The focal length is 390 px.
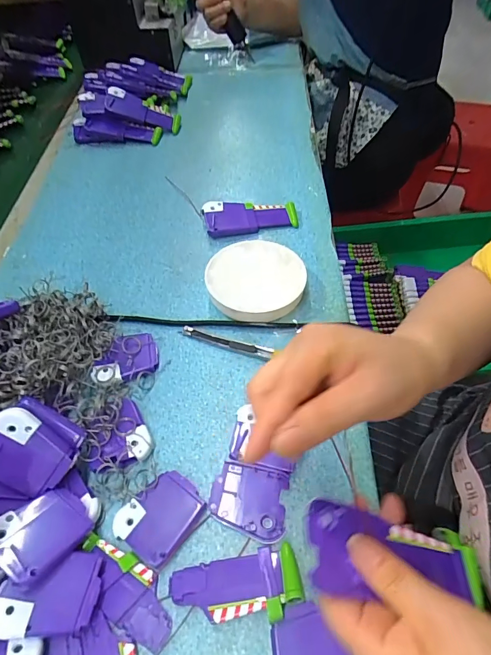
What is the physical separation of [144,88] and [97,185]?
0.723 feet

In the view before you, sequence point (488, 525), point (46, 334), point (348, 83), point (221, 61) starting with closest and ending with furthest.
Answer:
point (488, 525) → point (46, 334) → point (348, 83) → point (221, 61)

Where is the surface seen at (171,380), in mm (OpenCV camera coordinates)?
(-73, 52, 386)

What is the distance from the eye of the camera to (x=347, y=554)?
0.240 m

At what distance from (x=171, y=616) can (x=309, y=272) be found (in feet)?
1.146

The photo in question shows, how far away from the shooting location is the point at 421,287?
760 mm

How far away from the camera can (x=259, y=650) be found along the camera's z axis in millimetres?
263

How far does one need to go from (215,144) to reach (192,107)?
12.2cm

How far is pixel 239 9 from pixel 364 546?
35.30 inches

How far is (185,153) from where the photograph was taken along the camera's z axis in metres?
0.621

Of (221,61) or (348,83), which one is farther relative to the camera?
(221,61)

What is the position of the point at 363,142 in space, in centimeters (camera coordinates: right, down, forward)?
(23.0, -36.1, 76.9)

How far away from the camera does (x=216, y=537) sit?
0.303m

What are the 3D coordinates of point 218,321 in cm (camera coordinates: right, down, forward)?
(-2.8, -0.6, 41.6)

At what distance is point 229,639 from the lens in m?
0.266

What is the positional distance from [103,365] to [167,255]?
6.62 inches

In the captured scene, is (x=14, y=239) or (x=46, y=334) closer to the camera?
(x=46, y=334)

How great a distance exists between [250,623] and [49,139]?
71.1cm

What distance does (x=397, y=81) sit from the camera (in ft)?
2.331

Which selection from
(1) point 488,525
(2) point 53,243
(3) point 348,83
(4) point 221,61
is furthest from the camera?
(4) point 221,61

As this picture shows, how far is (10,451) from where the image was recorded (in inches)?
11.38

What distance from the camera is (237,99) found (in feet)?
2.363
